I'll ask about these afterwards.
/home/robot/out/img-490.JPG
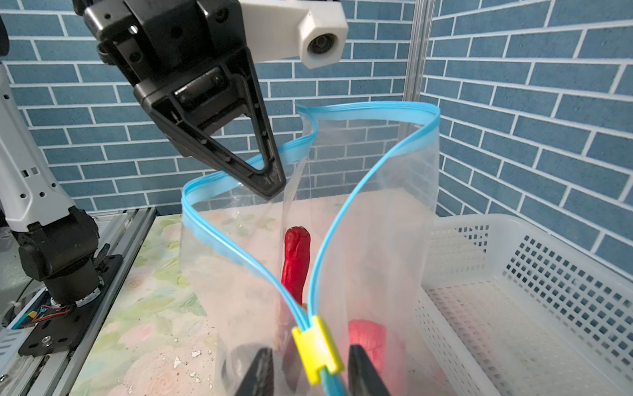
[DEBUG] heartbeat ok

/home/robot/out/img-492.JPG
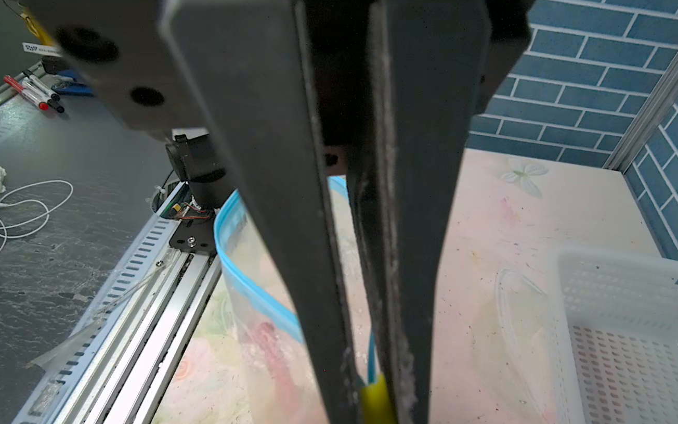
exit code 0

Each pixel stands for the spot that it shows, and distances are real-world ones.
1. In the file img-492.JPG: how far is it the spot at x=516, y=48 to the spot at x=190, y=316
About 492 millimeters
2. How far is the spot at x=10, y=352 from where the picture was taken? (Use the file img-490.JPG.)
About 358 millimeters
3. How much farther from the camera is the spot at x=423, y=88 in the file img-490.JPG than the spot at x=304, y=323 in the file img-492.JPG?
693 millimeters
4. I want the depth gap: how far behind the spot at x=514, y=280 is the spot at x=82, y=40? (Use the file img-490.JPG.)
About 77 millimeters
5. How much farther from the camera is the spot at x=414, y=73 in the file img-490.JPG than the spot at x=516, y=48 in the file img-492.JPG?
684 millimeters
